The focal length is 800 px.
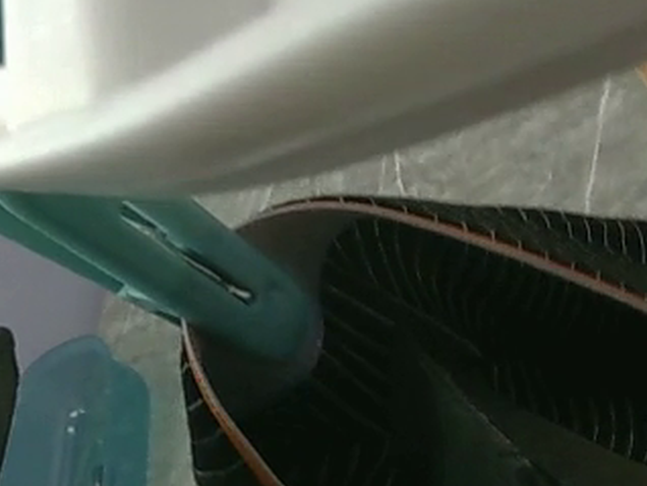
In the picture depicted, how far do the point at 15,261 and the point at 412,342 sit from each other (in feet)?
3.251

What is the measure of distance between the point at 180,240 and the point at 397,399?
0.048 meters

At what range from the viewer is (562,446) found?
0.305ft

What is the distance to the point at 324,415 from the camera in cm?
13.0

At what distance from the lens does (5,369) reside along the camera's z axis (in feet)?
0.449

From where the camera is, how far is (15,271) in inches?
40.29

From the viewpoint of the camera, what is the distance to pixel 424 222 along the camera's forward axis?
130 mm

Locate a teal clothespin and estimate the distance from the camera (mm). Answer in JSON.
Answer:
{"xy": [151, 263], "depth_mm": 109}

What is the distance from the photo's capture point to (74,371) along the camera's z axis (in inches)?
36.55

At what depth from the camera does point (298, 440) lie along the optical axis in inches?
4.99

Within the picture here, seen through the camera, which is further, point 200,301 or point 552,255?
point 552,255

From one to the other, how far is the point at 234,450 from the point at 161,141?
0.065 m

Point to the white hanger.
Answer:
(171,70)

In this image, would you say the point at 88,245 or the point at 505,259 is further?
the point at 505,259

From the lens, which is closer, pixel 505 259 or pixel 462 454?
pixel 462 454

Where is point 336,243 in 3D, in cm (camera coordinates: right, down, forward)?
(0.2, 0.0, 13.2)

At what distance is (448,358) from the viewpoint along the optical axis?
143 mm

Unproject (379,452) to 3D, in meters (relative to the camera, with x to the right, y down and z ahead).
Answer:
(0.009, 0.034, 0.133)
